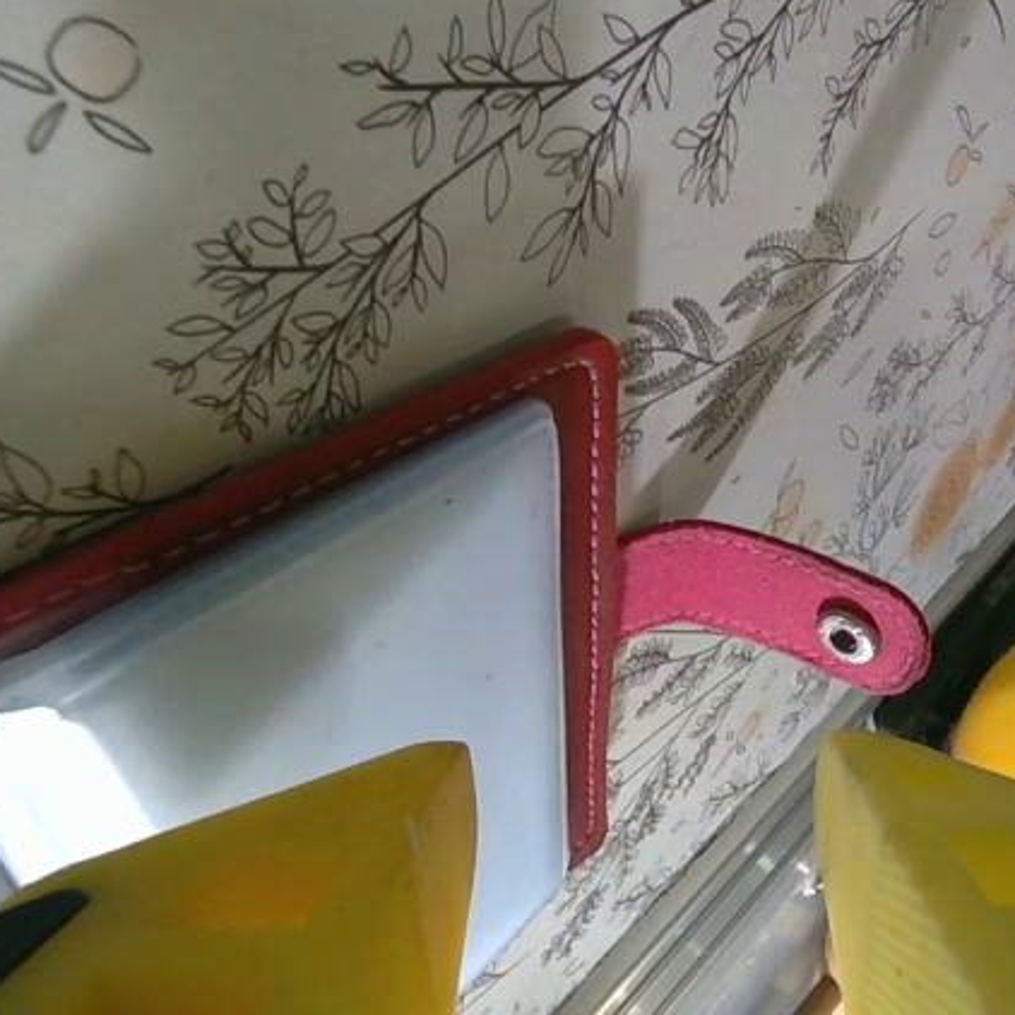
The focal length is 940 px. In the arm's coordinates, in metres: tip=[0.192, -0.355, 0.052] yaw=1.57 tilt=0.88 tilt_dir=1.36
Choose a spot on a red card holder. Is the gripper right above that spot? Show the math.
Red card holder: at (768, 592)
Spot straight below the gripper: (460, 648)
Error right in the picture ≈ 0.049 m
Error up in the picture ≈ -0.022 m, after correcting for the viewing angle (in raw pixels, the point is above the landing spot)
Picture right, in the arm's axes = (cos(yaw), sin(yaw)) = (cos(1.57), sin(1.57)) = (0.001, 1.000)
Picture up, in the arm's axes = (-sin(yaw), cos(yaw)) = (-1.000, 0.001)
Move = error right × picture right + error up × picture up = 0.049 × (0.001, 1.000) + (-0.022) × (-1.000, 0.001) = (0.022, 0.049) m
Target = tip + move = (0.192, -0.355) + (0.022, 0.049) = (0.214, -0.306) m
Length of the move = √(0.022² + 0.049²) = 0.054 m
Lined up (within 0.02 m)? 0.054 ≥ 0.02, so no
